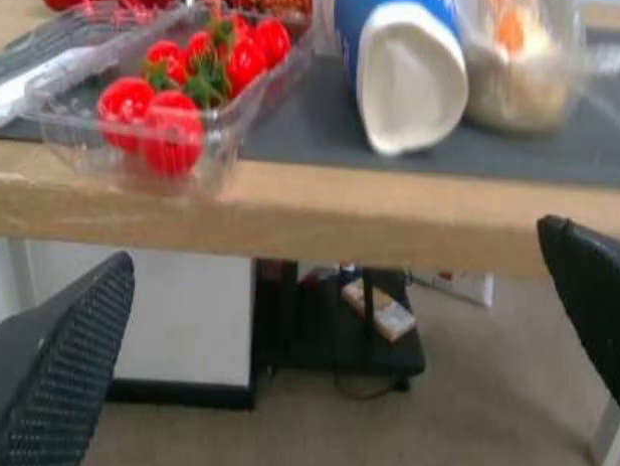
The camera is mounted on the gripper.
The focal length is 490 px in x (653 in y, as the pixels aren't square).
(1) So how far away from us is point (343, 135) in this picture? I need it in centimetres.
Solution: 26.8 cm
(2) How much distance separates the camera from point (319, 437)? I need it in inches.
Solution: 42.4 in
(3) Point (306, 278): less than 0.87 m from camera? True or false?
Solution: false
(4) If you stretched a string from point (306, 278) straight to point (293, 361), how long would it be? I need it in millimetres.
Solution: 206 mm
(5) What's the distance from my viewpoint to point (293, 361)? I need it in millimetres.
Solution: 1142 mm
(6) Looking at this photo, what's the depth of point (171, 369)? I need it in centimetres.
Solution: 107.0 cm
